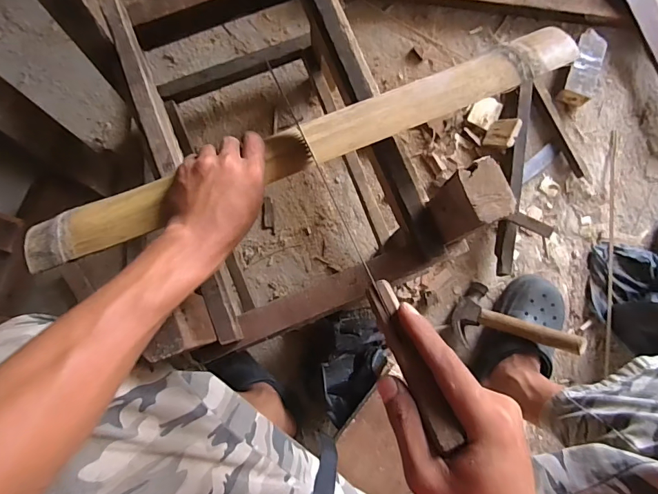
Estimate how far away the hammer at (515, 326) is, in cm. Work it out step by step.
Edge pixels: (465, 294), (581, 354)
Real span across the view ~ 22.4 cm
Span in pixels = sqrt((581 - 465)**2 + (354 - 294)**2) = 131 px
Focal length ~ 410 px
Depth = focal length * real span / span in pixels = 410 * 22.4 / 131 = 70.1 cm
